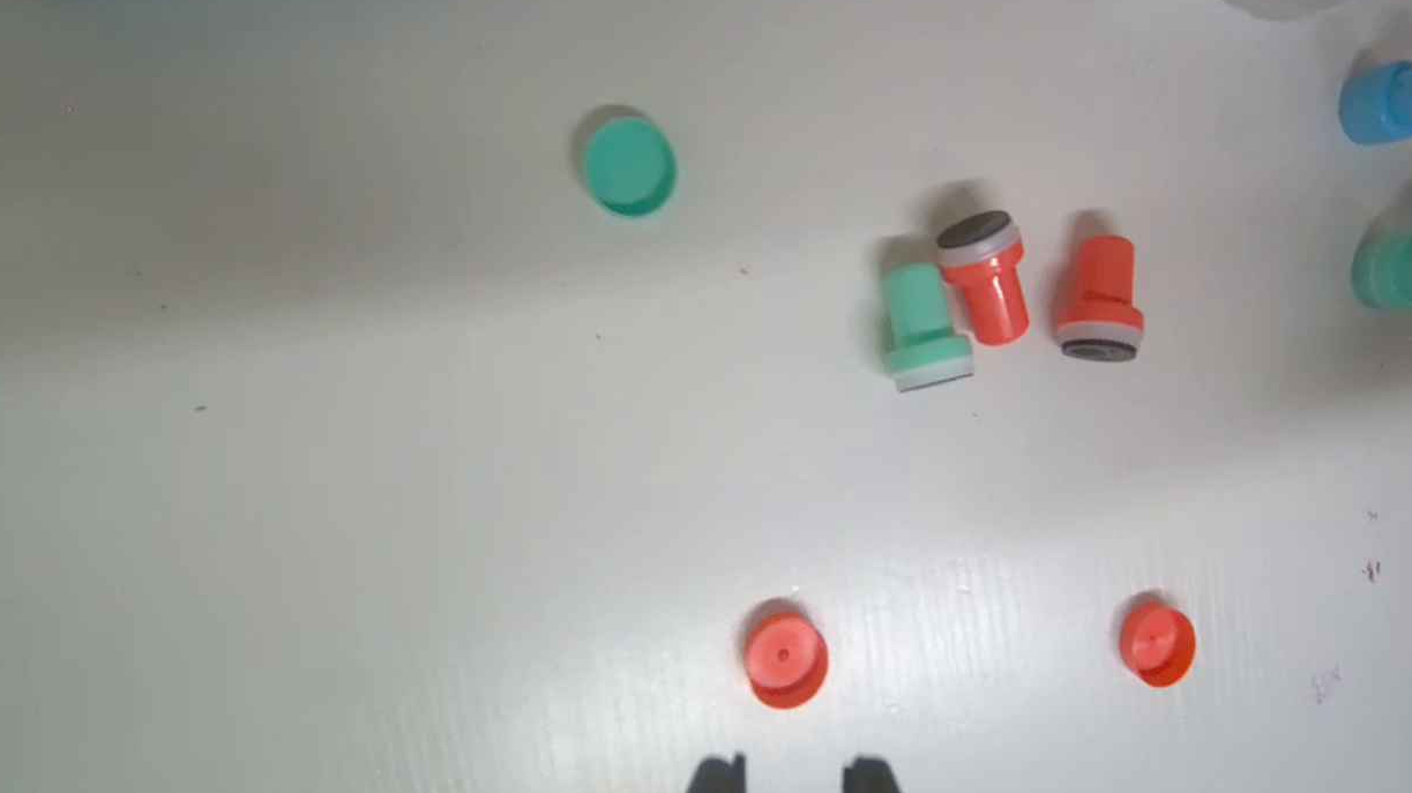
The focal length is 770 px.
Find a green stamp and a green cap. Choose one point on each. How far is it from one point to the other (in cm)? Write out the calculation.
Green stamp: at (924, 324), depth ≈ 23.3 cm
Green cap: at (629, 163), depth ≈ 22.2 cm
Difference in the image plane ≈ 9.6 cm
Depth difference = 23.3 − 22.2 = 1.1 cm
Total distance = √(difference in the image plane² + depth difference²) = √(9.6² + 1.1²) = 9.7 cm
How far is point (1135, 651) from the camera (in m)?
0.276
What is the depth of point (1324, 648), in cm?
30.0
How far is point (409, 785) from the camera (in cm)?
21.9
